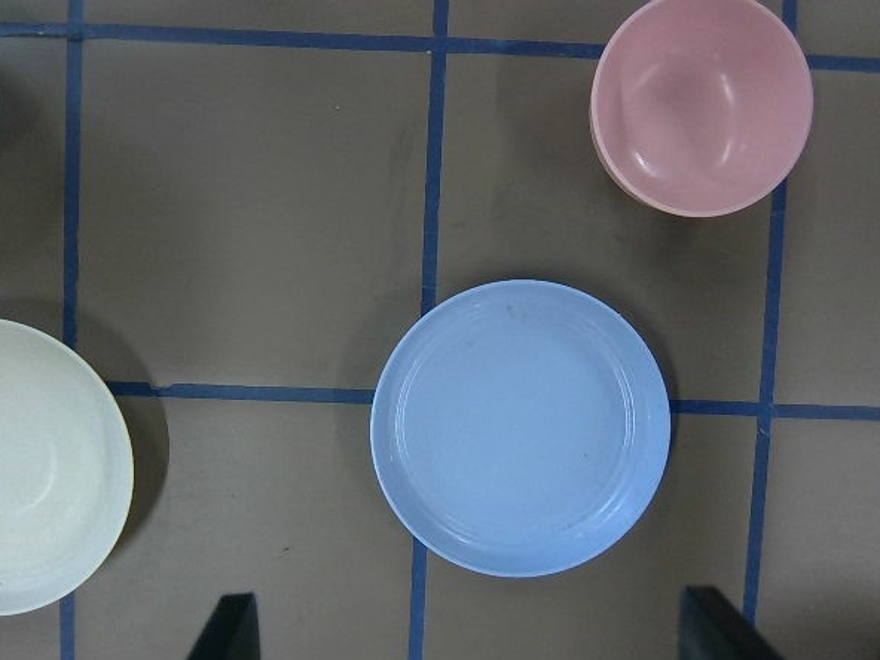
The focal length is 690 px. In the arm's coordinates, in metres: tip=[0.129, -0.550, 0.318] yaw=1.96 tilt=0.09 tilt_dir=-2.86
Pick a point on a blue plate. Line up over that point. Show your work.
Blue plate: at (521, 424)
Where the gripper would land: (429, 437)
Error right in the image ≈ 0.065 m
Error up in the image ≈ 0.008 m
Image right, in the arm's axes = (cos(yaw), sin(yaw)) = (cos(1.96), sin(1.96)) = (-0.379, 0.925)
Image up, in the arm's axes = (-sin(yaw), cos(yaw)) = (-0.925, -0.379)
Move = error right × image right + error up × image up = 0.065 × (-0.379, 0.925) + 0.008 × (-0.925, -0.379) = (-0.032, 0.057) m
Goal = tip + move = (0.129, -0.550) + (-0.032, 0.057) = (0.097, -0.493) m
Length of the move = √((-0.032)² + 0.057²) = 0.065 m
Lined up already (within 0.02 m)? 0.065 ≥ 0.02, so no
